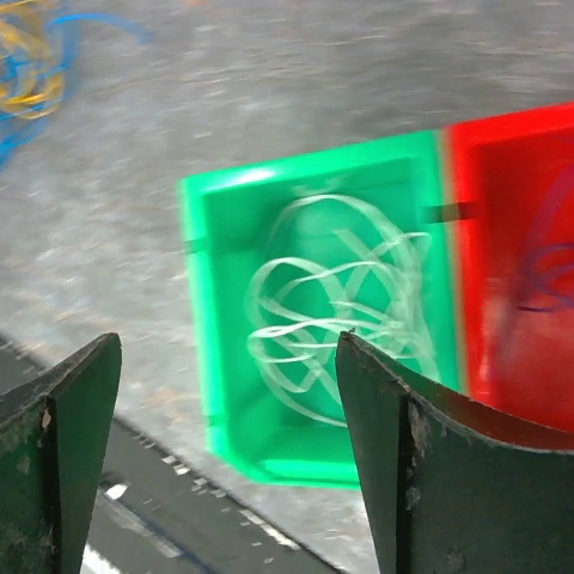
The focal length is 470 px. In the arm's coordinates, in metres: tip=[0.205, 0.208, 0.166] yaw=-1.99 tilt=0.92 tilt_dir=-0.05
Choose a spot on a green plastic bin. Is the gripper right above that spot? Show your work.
Green plastic bin: at (231, 206)
Going straight down, the gripper lands at: (331, 307)
Gap right in the image ≈ -0.043 m
Gap up in the image ≈ 0.057 m
Image right, in the arm's axes = (cos(yaw), sin(yaw)) = (cos(-1.99), sin(-1.99)) = (-0.407, -0.913)
Image up, in the arm's axes = (-sin(yaw), cos(yaw)) = (0.913, -0.407)
Move = gap right * image right + gap up * image up = -0.043 * (-0.407, -0.913) + 0.057 * (0.913, -0.407) = (0.070, 0.016) m
New position = tip + move = (0.205, 0.208) + (0.070, 0.016) = (0.275, 0.224) m
Length of the move = sqrt(0.070^2 + 0.016^2) = 0.072 m
Lined up (within 0.02 m)? 0.072 >= 0.02, so no
